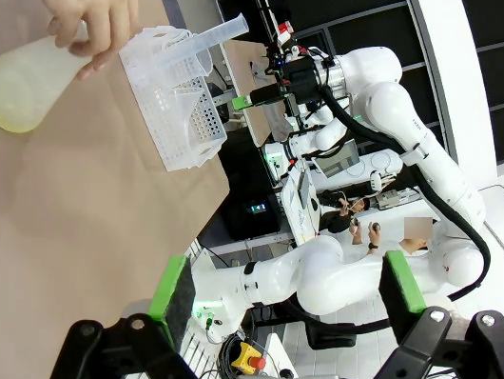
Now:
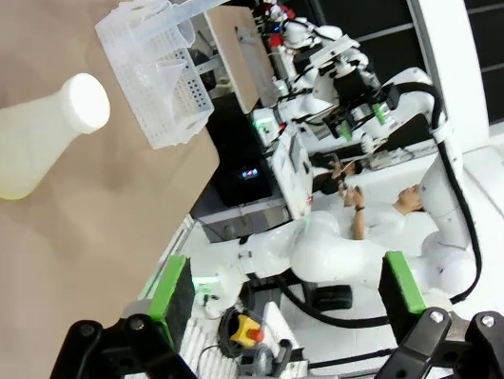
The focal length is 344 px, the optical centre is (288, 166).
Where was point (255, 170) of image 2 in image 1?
[263, 205]
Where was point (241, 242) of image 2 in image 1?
[246, 270]
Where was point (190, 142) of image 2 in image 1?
[203, 167]
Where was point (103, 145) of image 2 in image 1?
[120, 162]
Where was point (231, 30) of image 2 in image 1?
[246, 65]
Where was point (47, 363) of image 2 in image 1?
[51, 361]
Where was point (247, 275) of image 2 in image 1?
[252, 303]
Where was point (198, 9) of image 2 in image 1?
[216, 40]
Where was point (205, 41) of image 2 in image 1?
[220, 76]
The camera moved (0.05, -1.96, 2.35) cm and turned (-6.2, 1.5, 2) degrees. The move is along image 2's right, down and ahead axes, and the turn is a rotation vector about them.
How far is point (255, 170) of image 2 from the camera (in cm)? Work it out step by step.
Same point in image 1: (263, 205)
Lens distortion: small
With the camera's turn undone = (263, 205) rotated by (6.2, -1.5, -2) degrees = (255, 169)
Disparity in y = 169 - 170 = -1 px, too small to triangulate
Depth ≈ 293.7 cm
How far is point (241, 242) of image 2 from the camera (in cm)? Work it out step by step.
Same point in image 1: (246, 270)
Lens distortion: small
With the camera's turn undone = (246, 270) rotated by (6.2, -1.5, -2) degrees = (241, 232)
Disparity in y = 232 - 242 = -10 px
Pixels from centre = 232 - 166 = 66 px
Depth = (focal length × move down - pixels from centre × move ahead) / disparity = (344 × (-1.96) - 66 × 2.35) / (-10) = (-674.24 - 155.1) / (-10) = -829.34 / (-10) = 82.9 cm
